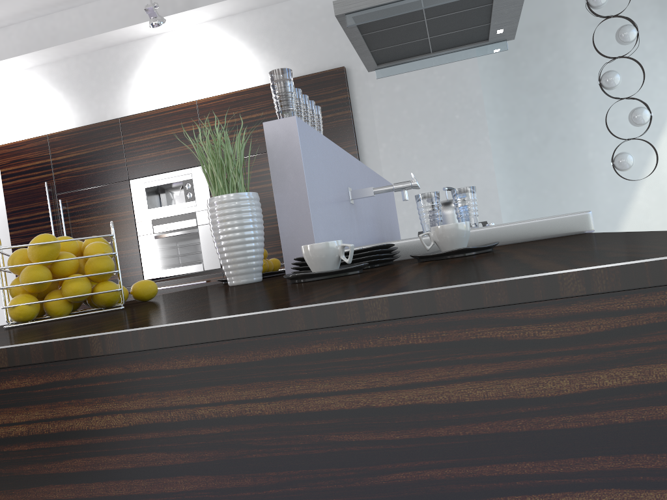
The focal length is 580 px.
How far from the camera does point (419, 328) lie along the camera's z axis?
1.57 ft

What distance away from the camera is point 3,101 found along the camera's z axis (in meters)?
5.82

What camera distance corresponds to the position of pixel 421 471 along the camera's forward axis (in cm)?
48

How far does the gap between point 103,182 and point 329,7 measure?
2.67 meters

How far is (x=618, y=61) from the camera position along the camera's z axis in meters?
5.34

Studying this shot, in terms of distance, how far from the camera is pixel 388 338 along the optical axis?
1.59ft

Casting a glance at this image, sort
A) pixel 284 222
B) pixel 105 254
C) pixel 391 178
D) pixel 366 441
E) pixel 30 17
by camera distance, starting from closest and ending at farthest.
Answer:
pixel 366 441 → pixel 105 254 → pixel 284 222 → pixel 391 178 → pixel 30 17

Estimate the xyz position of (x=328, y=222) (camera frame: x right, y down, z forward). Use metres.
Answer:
(-0.02, -0.08, 1.81)

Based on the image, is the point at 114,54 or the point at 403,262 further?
the point at 114,54

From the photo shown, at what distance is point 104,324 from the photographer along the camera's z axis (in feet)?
2.21

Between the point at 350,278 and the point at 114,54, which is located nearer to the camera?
the point at 350,278

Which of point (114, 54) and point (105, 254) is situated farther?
point (114, 54)

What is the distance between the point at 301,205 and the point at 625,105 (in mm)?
4795

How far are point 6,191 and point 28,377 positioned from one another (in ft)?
19.8

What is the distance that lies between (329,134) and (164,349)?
182 inches

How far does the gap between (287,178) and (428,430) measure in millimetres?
1224

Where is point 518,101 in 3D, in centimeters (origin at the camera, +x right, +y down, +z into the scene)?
(177, -143, 554)

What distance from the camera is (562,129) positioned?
5461 millimetres

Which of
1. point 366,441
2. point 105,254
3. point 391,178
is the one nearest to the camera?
point 366,441

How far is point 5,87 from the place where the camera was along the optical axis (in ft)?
19.1

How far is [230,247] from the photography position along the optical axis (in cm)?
155

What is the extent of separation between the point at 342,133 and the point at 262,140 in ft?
2.38

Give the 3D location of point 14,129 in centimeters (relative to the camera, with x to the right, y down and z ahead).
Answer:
(-321, -121, 580)
